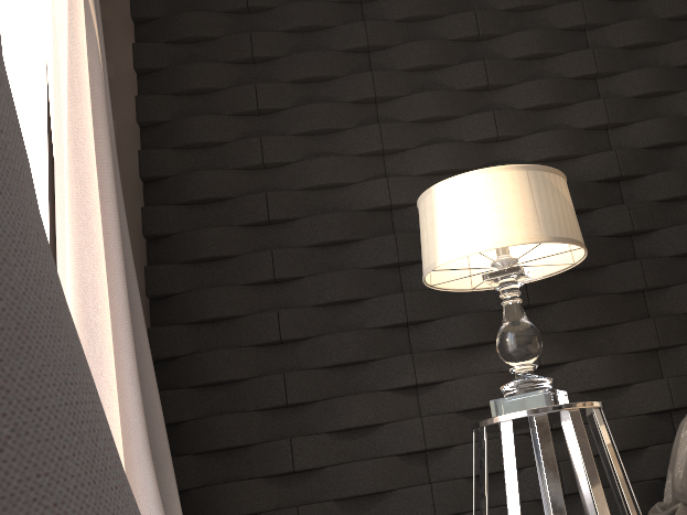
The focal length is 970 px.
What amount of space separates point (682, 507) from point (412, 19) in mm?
1875

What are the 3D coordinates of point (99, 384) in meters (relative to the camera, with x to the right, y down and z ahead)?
(-0.54, 0.28, 2.33)

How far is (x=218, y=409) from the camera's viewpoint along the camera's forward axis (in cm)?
311

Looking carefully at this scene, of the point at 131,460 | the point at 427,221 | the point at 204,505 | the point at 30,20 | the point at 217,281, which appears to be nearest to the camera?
the point at 30,20

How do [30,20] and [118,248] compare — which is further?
[118,248]

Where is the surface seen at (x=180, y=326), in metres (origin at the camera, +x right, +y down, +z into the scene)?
(-0.50, 0.21, 3.17)

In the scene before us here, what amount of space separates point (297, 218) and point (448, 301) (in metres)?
0.57

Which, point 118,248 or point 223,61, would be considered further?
point 223,61

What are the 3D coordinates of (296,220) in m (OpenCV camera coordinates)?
(-0.15, -0.13, 3.26)

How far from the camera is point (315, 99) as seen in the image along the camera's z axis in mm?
3385

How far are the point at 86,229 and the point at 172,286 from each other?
2.60ft

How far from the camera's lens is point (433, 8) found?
3.43 metres

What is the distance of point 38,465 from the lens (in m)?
0.38

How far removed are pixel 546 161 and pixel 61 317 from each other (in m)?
3.01

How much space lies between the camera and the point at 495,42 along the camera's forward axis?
342 cm

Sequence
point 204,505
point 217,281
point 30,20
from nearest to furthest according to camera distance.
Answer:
point 30,20 → point 204,505 → point 217,281

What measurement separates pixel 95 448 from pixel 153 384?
2479 mm

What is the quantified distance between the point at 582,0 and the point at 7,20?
243 centimetres

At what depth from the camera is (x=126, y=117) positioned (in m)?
3.44

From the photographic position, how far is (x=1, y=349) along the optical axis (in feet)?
1.27

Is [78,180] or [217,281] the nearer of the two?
[78,180]

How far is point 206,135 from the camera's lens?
3.32 m

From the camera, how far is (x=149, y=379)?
283 cm
